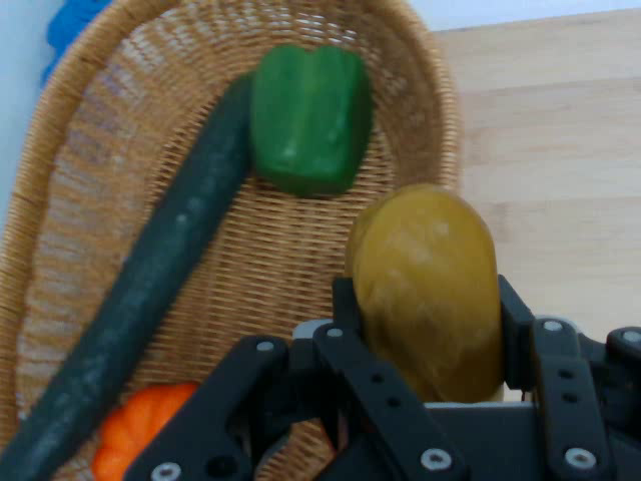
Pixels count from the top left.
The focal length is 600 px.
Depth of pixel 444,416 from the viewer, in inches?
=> The camera is 4.6 inches from pixel 444,416.
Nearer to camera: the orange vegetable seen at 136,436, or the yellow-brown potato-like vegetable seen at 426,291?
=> the yellow-brown potato-like vegetable
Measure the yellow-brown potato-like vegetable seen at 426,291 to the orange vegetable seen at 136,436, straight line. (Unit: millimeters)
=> I'd say 249 millimeters.
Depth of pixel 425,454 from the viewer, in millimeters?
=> About 95 millimeters from the camera.
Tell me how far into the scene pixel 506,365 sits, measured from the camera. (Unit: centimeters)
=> 16.7 centimeters from the camera.
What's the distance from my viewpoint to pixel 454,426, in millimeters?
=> Depth: 113 millimeters.
